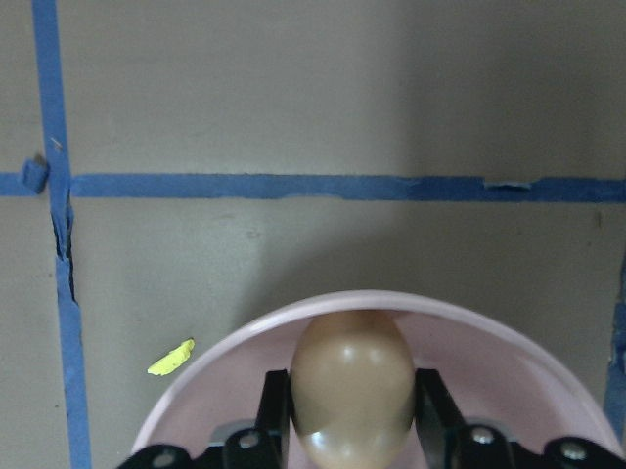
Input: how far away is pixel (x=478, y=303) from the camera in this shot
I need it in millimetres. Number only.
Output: 192
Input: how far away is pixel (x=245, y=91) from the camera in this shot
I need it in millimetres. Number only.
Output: 182
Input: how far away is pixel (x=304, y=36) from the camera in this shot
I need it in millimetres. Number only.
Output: 178
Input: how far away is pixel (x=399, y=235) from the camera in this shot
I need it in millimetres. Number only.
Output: 189
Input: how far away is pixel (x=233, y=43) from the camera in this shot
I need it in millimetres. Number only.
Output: 179
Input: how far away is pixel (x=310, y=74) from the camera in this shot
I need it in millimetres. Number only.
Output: 180
